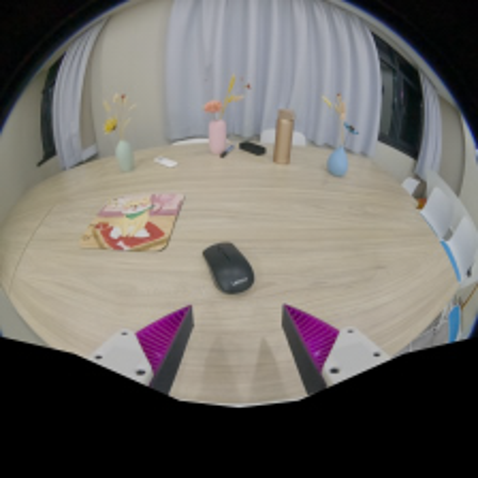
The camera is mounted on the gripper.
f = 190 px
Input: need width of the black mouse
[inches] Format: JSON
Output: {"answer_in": 2}
